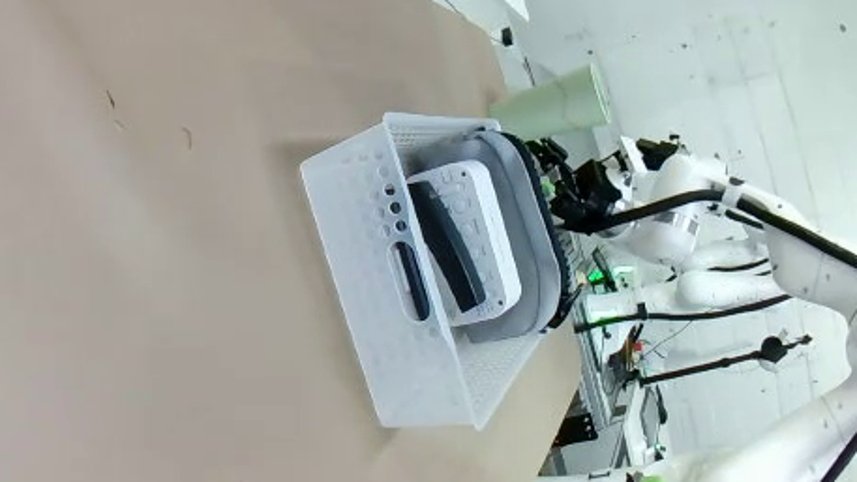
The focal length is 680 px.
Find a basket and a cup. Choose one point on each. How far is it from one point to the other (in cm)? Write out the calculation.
Basket: at (413, 370), depth ≈ 44.6 cm
Cup: at (554, 107), depth ≈ 87.7 cm
Offset in the image plane ≈ 36.8 cm
Depth offset = 87.7 − 44.6 = 43.1 cm
Straight-line distance = √(offset in the image plane² + depth offset²) = √(36.8² + 43.1²) = 56.7 cm
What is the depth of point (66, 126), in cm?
27.8
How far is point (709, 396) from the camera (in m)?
3.064
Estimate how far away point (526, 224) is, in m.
0.597
